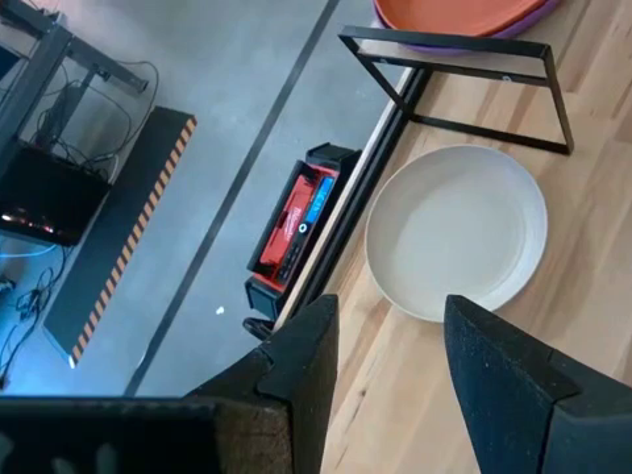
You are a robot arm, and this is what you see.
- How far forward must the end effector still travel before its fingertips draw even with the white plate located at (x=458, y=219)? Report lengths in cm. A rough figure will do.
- 37 cm.
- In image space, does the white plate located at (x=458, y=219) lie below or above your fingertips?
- Above.
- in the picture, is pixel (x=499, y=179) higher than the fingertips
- Yes.
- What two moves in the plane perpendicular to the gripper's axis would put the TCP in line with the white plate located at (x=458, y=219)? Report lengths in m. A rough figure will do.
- Right: 0.10 m, then down: 0.09 m.
